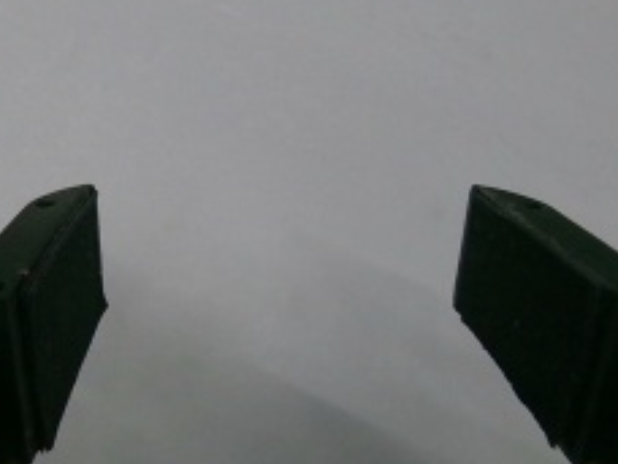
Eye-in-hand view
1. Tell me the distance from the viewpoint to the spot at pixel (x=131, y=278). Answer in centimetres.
13.0 centimetres.
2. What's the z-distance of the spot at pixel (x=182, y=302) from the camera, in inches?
5.1 inches.
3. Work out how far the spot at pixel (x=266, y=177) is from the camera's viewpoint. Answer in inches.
6.3 inches.
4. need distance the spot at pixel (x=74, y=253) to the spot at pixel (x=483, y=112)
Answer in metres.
0.155 metres.
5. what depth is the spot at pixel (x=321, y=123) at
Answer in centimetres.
17.9 centimetres.
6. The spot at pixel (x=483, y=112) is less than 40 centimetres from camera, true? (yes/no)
Yes.
